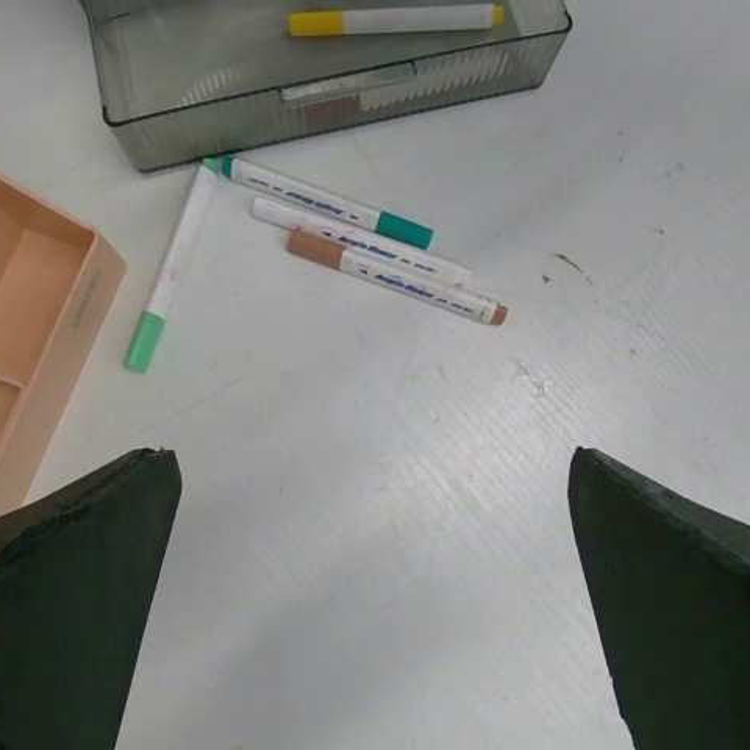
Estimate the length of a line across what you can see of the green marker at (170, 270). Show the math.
True size ≈ 12.3 cm
Edges: (134, 369), (212, 159)
Size in the image = sqrt((212 - 134)^2 + (369 - 159)^2) = 224 px
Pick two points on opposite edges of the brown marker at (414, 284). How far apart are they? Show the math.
True size ≈ 12.3 cm
Edges: (289, 238), (504, 318)
Size in the image = sqrt((504 - 289)^2 + (318 - 238)^2) = 229 px
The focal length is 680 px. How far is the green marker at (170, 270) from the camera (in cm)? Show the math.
Depth = focal length * true size / size in the image = 680 * 12.3 / 224 = 37.3 cm
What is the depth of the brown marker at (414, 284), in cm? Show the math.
Depth = focal length * true size / size in the image = 680 * 12.3 / 229 = 36.5 cm
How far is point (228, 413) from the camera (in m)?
0.35
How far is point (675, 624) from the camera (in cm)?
9.6
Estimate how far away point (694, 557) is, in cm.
9.0
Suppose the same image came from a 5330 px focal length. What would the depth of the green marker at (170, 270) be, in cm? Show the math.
Depth = focal length * true size / size in the image = 5330 * 12.3 / 224 = 292.7 cm
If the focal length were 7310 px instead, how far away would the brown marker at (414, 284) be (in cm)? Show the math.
Depth = focal length * true size / size in the image = 7310 * 12.3 / 229 = 392.6 cm
